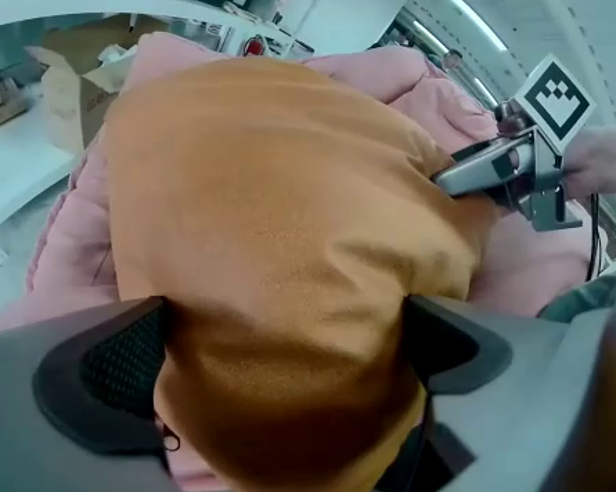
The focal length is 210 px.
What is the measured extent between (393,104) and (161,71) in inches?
20.49

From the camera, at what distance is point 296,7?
2.51m

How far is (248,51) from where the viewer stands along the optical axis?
1295mm

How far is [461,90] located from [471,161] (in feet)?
1.21

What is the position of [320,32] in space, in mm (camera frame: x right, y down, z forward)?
(389, -4472, 3009)

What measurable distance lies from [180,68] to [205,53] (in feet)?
0.22

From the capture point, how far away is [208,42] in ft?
3.55

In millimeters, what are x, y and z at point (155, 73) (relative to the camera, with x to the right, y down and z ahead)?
(-300, -327, 256)

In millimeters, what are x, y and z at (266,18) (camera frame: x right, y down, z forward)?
(-254, -1541, 885)

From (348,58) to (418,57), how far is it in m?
0.20

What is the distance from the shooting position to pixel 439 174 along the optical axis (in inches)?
7.29

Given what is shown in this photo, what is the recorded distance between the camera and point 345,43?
315.2cm

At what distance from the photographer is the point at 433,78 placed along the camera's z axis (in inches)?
14.62

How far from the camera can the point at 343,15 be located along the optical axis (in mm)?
2657

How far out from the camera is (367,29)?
9.328 ft

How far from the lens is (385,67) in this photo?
0.37 m
